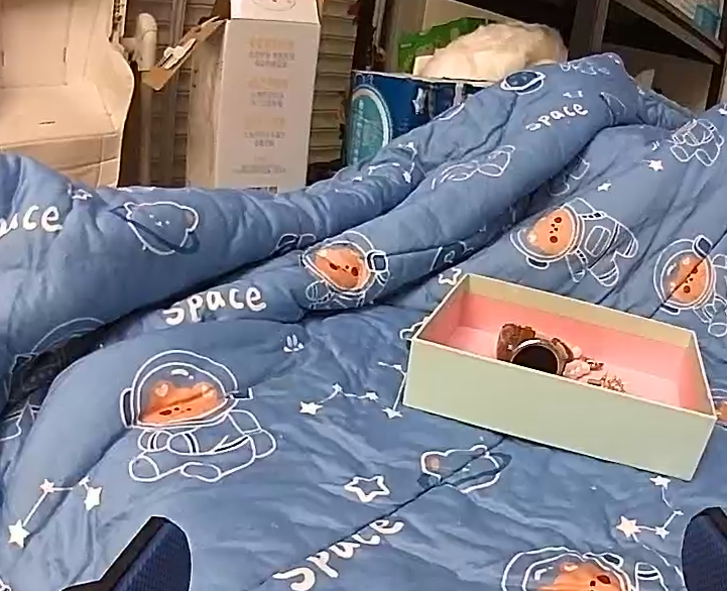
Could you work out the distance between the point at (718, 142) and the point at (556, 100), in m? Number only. 0.184
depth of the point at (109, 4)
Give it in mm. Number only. 1227
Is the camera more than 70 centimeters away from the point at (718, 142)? no
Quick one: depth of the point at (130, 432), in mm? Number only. 321
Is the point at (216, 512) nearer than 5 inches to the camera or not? no
